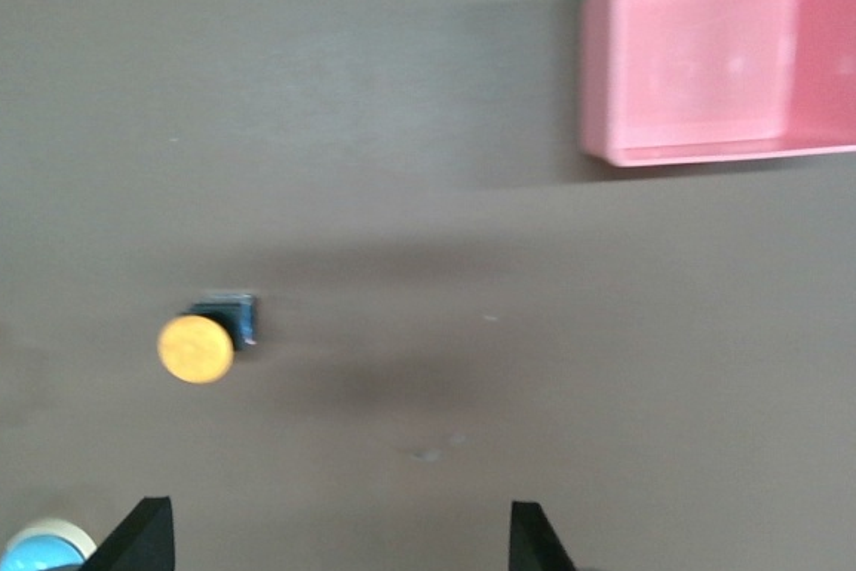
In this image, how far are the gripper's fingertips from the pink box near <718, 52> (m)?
0.362 m
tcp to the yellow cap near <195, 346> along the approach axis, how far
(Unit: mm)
156 mm
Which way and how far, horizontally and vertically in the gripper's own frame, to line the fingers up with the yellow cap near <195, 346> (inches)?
left: 3.6 in and up: 0.8 in
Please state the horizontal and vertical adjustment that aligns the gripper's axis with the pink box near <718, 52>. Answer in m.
right: 0.220 m and up: 0.195 m
